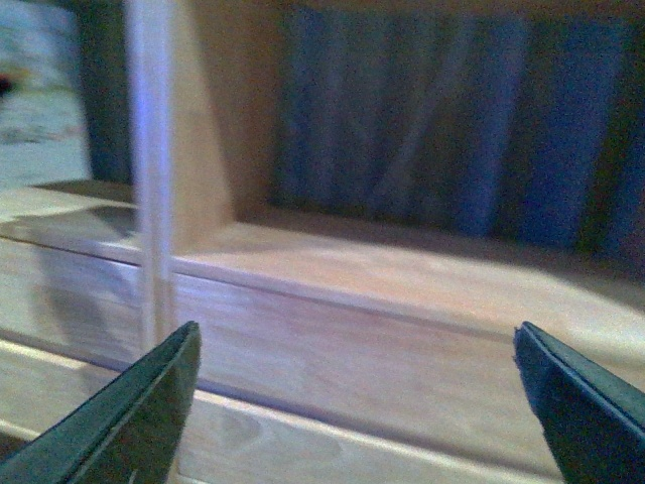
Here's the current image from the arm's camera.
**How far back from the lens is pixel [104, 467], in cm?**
6.3cm

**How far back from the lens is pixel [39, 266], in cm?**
49.4cm

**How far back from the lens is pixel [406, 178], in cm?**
69.2cm

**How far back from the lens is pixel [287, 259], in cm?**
46.4cm

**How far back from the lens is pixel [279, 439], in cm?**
47.7cm

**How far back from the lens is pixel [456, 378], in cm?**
39.7cm

